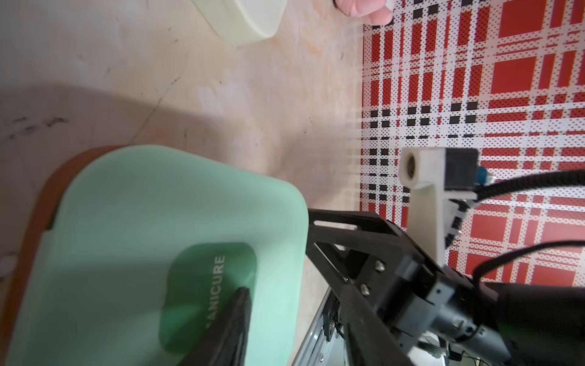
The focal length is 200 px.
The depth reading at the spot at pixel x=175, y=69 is 110 mm.
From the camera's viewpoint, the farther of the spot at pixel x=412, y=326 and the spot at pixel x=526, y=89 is the spot at pixel x=526, y=89.
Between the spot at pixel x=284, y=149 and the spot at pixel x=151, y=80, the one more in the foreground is the spot at pixel x=151, y=80.
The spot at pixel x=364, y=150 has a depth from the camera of 664 mm.
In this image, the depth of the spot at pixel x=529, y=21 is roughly 446 mm.
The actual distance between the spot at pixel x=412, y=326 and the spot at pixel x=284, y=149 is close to 172 mm.
